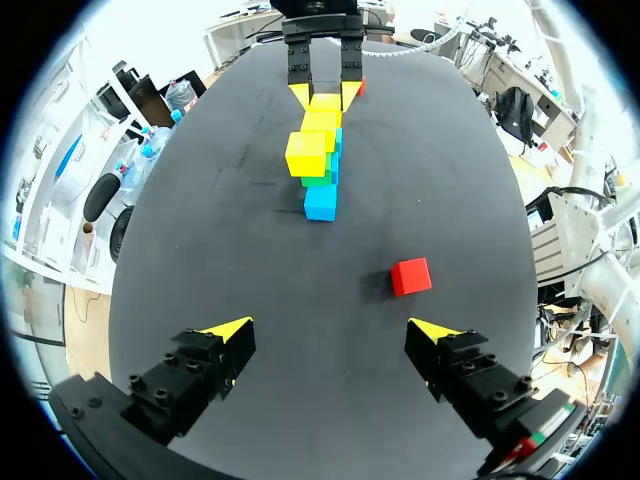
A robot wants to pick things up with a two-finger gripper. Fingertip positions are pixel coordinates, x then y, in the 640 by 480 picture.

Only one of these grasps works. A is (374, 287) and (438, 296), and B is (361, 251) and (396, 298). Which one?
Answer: A

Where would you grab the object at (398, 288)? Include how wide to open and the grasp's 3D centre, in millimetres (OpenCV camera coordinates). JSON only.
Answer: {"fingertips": [[376, 282], [435, 281]], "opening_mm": 68, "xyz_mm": [81, 38, 205]}

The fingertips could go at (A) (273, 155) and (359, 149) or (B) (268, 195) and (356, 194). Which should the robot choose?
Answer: A

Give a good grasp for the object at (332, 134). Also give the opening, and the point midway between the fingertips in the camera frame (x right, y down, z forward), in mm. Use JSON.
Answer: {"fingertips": [[284, 159], [346, 140]], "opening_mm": 66, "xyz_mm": [-14, -96, 195]}

